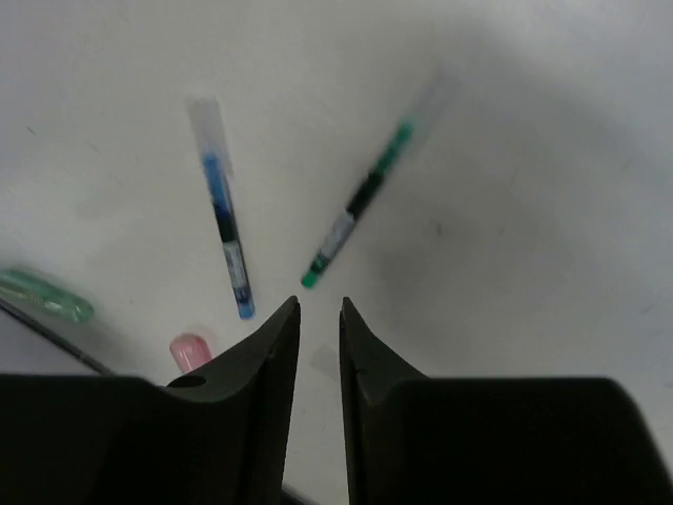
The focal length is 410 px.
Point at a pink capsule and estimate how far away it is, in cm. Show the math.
Location: (190, 351)
Edge pixels: (175, 358), (205, 343)
Apparent size = √((205 - 175)² + (358 - 343)²) = 34 px
True size ≈ 2.6 cm
Depth = focal length × true size / apparent size = 410 × 2.6 / 34 = 31.4 cm
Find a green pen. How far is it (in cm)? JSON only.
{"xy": [416, 123], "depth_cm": 19.4}
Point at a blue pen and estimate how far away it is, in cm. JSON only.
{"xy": [204, 109], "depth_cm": 22.1}
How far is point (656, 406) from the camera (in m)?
0.232
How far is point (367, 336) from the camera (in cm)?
10.4
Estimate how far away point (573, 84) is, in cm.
16.9
